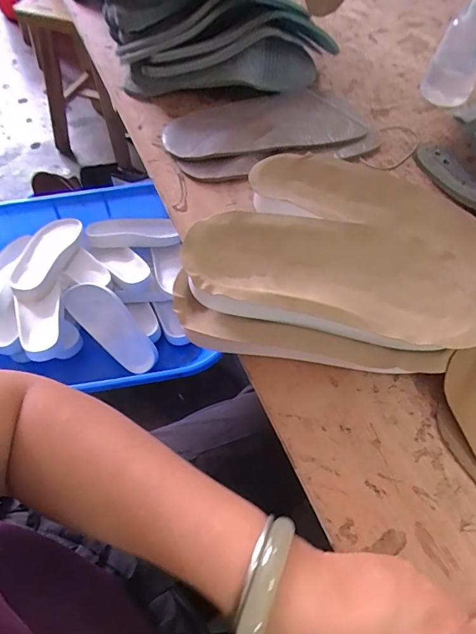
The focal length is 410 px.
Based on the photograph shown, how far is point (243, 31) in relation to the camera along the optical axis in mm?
519

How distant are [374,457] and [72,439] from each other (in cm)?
22.3

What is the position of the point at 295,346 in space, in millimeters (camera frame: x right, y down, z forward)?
(47, 24, 336)

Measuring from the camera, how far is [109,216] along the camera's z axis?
41.76 inches

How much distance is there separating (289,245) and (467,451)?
0.712 feet

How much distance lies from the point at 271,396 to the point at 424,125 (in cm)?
43.1

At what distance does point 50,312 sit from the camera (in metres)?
0.853

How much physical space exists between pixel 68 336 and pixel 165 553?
0.734 m

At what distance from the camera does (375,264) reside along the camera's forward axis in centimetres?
35.6

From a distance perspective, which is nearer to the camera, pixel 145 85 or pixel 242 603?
pixel 242 603

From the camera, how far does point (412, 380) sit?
35.8cm

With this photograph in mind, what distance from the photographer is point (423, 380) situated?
35.7cm

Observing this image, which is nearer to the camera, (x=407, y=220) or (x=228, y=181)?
(x=407, y=220)

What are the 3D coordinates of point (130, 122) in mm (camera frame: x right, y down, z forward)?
(-138, -250, 530)

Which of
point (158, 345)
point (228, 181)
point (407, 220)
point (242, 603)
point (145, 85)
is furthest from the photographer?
point (158, 345)

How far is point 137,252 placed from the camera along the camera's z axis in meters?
0.987

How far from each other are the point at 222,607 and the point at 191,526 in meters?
0.043

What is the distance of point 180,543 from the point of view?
0.230 m

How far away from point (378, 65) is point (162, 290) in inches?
23.68

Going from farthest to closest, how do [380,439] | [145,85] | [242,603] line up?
[145,85]
[380,439]
[242,603]

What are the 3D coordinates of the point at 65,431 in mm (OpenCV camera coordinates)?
(-111, 74, 266)

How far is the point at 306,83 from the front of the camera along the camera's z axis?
1.784ft

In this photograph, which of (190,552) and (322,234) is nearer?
(190,552)
